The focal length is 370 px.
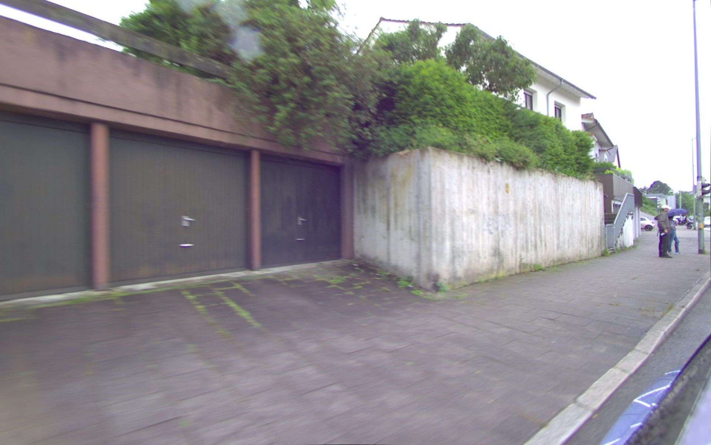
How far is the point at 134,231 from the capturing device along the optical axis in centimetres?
559

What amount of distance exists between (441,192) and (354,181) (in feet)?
8.80

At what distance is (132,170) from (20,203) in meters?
1.36

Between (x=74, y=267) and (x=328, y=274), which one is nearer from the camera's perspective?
(x=74, y=267)

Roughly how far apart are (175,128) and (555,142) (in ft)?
37.0

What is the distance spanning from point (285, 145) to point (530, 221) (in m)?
6.64

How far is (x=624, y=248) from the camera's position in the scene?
625 inches

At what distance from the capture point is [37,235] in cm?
471

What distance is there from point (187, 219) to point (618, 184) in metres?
21.0

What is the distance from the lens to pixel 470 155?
25.8ft

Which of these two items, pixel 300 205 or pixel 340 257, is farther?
pixel 340 257

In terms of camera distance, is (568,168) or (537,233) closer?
(537,233)

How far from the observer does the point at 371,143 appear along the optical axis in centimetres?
824

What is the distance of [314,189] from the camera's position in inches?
333

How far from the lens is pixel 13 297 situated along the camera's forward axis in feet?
14.8

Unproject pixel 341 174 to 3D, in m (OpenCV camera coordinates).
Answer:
(-0.23, -1.05, 9.16)

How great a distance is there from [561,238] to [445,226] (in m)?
5.87

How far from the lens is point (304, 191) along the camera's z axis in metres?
8.26

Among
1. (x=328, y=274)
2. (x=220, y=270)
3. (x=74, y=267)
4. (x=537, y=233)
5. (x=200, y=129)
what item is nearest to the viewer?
(x=74, y=267)

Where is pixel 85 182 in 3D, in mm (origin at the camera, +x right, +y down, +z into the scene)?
(-3668, -471, 5079)

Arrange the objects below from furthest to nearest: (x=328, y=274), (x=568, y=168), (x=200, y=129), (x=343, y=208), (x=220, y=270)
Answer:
1. (x=568, y=168)
2. (x=343, y=208)
3. (x=328, y=274)
4. (x=220, y=270)
5. (x=200, y=129)

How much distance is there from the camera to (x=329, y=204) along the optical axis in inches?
351

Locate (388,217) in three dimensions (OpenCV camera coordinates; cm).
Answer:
(82, -1, 800)
